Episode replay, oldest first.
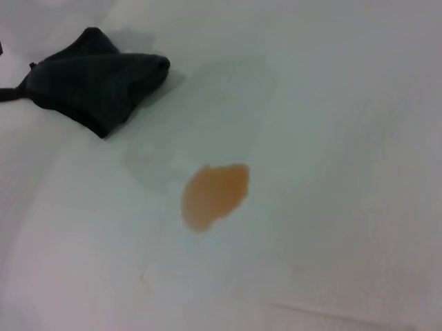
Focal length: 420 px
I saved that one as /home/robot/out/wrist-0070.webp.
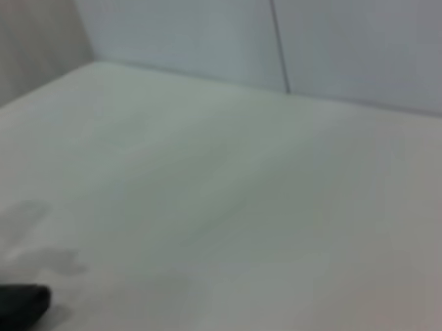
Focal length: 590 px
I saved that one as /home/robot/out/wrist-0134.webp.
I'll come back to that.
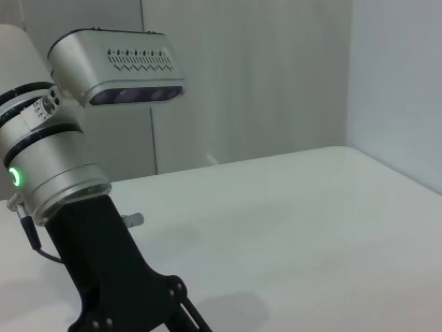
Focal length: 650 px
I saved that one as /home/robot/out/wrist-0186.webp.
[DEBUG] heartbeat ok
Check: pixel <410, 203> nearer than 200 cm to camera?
yep
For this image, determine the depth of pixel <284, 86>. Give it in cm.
around 127.8 cm
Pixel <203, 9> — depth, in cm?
around 156.3 cm
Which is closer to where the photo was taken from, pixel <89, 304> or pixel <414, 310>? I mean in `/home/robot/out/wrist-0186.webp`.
pixel <89, 304>
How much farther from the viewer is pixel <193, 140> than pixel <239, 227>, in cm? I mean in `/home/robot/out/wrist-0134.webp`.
around 14.2 cm
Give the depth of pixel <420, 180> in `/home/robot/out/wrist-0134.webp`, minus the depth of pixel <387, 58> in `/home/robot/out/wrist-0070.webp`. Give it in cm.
11.7 cm
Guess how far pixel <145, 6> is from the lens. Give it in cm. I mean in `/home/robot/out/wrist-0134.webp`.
around 71.9 cm
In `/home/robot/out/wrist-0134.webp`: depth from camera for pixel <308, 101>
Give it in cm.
around 59.1 cm
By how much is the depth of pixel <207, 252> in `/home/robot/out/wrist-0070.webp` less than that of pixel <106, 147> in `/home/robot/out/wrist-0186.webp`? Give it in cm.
179.7 cm
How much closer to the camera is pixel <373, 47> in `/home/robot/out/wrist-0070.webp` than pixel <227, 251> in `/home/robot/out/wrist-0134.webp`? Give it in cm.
8.7 cm
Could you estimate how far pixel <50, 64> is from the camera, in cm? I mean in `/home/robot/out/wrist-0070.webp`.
around 35.4 cm
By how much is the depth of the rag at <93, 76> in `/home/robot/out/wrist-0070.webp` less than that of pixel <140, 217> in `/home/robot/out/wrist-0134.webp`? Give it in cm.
14.4 cm
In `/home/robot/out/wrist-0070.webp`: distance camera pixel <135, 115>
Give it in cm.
around 34.3 cm
